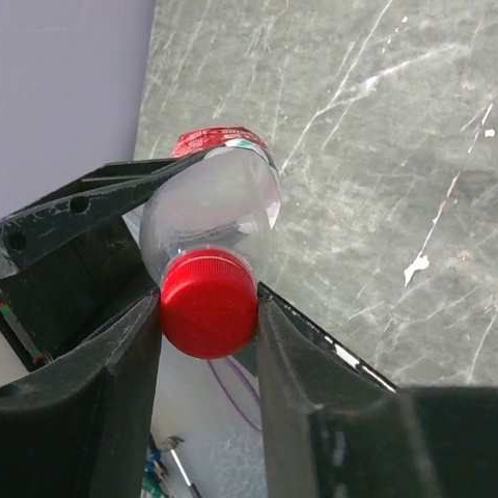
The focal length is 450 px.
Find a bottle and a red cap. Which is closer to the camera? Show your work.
Bottle: pixel (210, 213), depth: about 20.5 cm
Red cap: pixel (210, 291), depth: about 13.6 cm
Compare the depths: 13.6 < 20.5
Answer: red cap
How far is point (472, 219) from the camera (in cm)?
38.1
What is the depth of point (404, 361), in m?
0.448
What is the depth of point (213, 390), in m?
0.689
